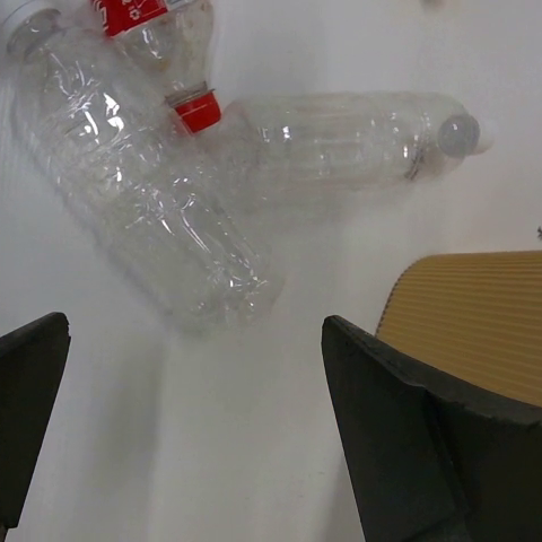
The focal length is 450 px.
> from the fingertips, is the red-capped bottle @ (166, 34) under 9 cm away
Nope
